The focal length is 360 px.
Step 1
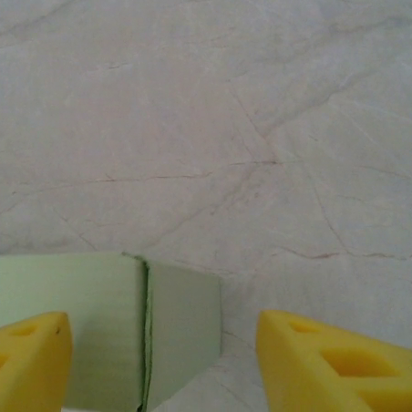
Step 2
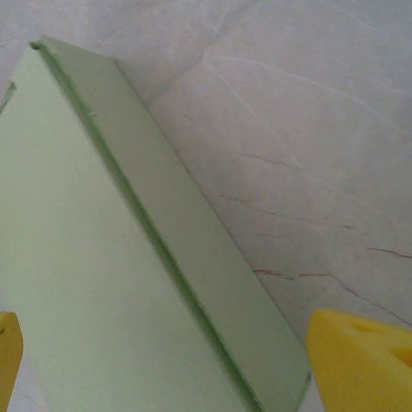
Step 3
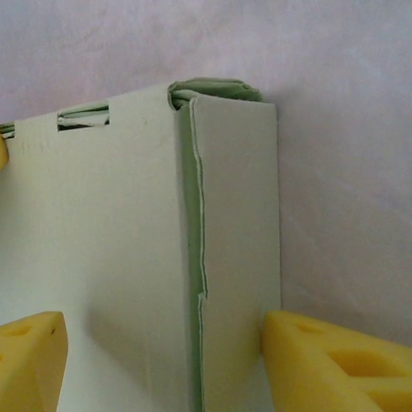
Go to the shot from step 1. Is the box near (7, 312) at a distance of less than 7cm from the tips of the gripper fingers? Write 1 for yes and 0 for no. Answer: 1
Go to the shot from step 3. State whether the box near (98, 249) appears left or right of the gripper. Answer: left
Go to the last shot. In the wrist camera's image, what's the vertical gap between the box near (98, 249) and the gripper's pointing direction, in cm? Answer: 2.2 up
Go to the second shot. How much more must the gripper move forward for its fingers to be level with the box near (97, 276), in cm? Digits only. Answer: 3.3
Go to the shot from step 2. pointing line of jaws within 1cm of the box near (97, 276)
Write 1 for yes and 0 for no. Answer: 0
